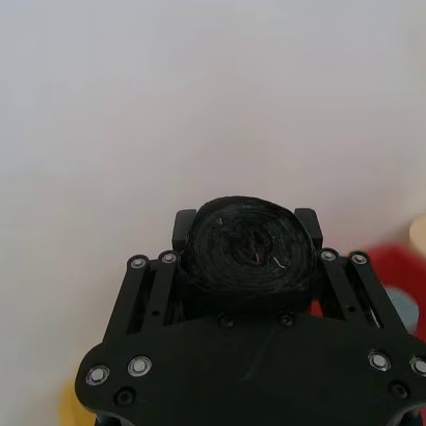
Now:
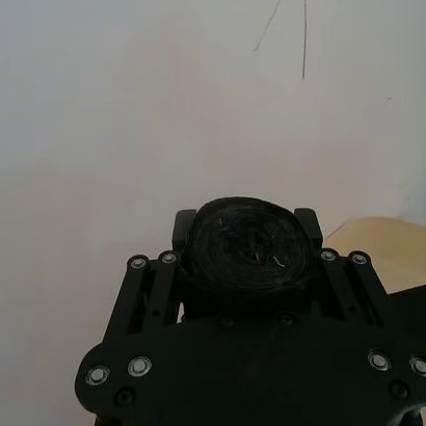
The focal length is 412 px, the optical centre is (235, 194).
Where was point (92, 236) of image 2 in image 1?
[353, 108]
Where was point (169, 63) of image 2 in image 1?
out of view
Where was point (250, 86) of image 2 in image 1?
out of view
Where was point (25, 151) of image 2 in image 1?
[332, 23]
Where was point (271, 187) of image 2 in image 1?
out of view
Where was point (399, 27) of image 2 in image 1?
out of view
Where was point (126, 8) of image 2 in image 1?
out of view
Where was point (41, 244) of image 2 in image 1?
[322, 103]
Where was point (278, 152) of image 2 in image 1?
out of view
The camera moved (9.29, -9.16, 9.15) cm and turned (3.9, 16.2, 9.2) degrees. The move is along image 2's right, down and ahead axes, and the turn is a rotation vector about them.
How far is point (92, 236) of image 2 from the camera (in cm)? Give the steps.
Same point in image 1: (353, 108)
Lens distortion: small
Without the rotation = (353, 108) rotated by (-3.9, -16.2, -9.2) degrees = (221, 132)
Disparity in x = 221 − 92 = 129 px
Pixels from centre = 221 − 235 = -14 px
Depth = (focal length × move right − pixels from centre × move ahead) / disparity = (412 × 9.29 − (-14) × 9.15) / 129 = (3827.48 − (-128.1)) / 129 = 3955.58 / 129 = 30.7 cm
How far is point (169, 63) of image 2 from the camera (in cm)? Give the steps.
Same point in image 1: out of view, so can't triangulate
Depth ≈ 31.6 cm
